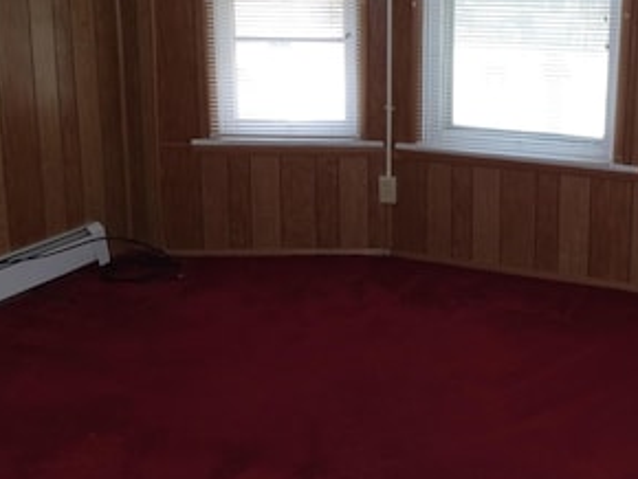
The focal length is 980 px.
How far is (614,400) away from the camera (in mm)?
3175

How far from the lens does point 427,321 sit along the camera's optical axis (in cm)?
386

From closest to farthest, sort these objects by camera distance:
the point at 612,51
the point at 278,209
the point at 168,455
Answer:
the point at 168,455, the point at 612,51, the point at 278,209

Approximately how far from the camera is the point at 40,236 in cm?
436

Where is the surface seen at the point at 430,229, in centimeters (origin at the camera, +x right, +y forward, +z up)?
(52, 451, 5)

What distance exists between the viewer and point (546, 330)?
12.3 feet

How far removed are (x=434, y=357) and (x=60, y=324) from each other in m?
1.46

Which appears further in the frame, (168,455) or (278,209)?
(278,209)

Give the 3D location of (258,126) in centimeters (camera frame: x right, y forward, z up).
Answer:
(-27, 454, 52)

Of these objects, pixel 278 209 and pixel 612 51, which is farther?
pixel 278 209

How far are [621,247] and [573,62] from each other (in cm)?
82

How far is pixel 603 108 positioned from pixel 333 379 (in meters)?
1.63

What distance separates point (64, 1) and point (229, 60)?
0.73 m

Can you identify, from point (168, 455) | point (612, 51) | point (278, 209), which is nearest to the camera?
point (168, 455)

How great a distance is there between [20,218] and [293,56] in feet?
4.38

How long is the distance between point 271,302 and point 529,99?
139 cm

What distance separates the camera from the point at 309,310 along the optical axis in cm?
400

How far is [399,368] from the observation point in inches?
137

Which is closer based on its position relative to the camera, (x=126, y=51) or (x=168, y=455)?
(x=168, y=455)

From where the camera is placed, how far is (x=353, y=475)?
9.28 feet

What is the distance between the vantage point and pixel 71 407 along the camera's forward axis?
3.30 meters

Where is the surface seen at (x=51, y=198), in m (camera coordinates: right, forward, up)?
(-1.13, 4.37, 0.18)

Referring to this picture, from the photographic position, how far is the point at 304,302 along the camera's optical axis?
4095 mm
